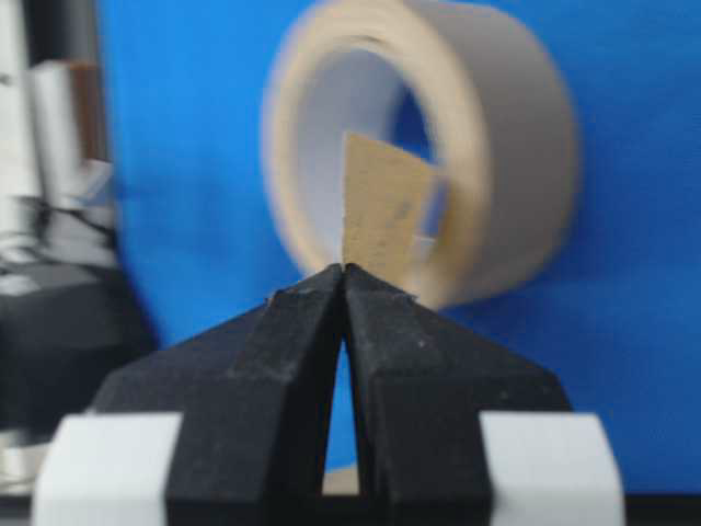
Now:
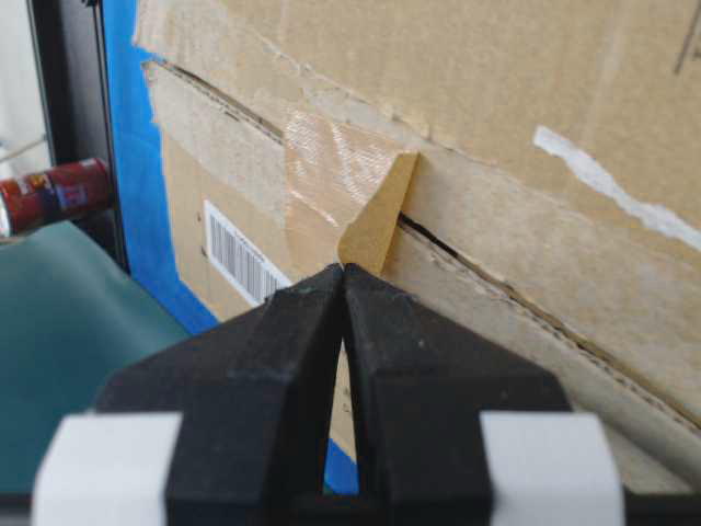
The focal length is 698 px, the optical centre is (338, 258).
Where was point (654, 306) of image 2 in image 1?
out of view
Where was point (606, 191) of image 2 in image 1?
out of view
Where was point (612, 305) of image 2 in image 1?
out of view
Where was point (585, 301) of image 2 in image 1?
out of view
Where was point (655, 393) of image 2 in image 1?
out of view
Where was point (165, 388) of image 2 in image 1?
on the gripper
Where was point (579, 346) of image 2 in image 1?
out of view
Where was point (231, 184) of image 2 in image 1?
out of view
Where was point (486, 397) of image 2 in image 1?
on the gripper
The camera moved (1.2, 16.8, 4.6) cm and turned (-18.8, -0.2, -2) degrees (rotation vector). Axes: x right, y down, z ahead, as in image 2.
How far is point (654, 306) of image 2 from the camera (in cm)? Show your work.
In image 1: out of view, so can't triangulate
Estimated depth ≈ 11.4 cm
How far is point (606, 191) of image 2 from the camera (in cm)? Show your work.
In image 1: out of view, so can't triangulate
Estimated depth ≈ 11.5 cm
